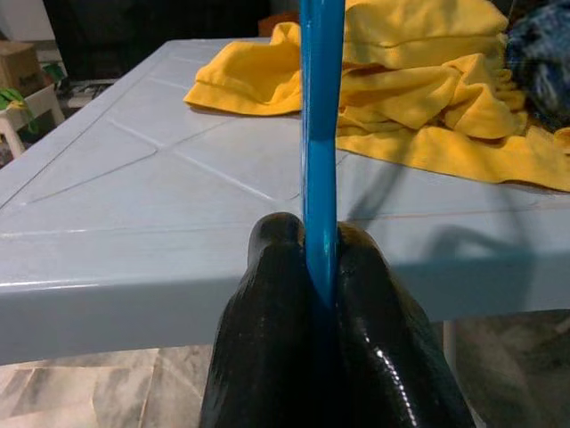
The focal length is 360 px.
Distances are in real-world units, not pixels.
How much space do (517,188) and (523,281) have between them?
6.8 cm

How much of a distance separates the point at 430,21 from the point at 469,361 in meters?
0.921

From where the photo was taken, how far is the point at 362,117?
0.860 feet

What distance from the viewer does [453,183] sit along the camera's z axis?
0.208m

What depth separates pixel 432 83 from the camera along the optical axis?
0.251 metres

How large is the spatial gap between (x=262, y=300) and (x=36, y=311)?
119 mm

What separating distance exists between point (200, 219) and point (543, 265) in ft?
0.515

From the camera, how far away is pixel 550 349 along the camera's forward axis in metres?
0.950

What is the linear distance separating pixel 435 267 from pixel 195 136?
198 mm

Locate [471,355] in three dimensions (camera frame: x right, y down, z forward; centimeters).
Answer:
(48.0, 36.8, 93.6)

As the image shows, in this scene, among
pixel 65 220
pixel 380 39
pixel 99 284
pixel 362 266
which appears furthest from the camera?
pixel 380 39

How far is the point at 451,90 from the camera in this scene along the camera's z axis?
24.8cm

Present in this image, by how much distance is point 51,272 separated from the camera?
0.479ft

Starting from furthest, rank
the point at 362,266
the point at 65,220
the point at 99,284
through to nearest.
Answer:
the point at 65,220 > the point at 99,284 > the point at 362,266

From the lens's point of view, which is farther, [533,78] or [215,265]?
[533,78]

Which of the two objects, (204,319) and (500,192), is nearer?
(204,319)

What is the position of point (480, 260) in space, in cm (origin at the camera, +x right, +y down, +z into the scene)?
(8.3, 2.0, 15.4)

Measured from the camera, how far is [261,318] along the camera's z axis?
0.059 metres

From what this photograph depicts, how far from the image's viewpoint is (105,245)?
0.162 meters

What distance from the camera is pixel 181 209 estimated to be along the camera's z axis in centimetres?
18.8

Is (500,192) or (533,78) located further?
(533,78)

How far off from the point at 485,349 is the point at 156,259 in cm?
104.2

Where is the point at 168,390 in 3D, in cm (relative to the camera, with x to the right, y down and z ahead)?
(-28.9, 43.2, 87.8)
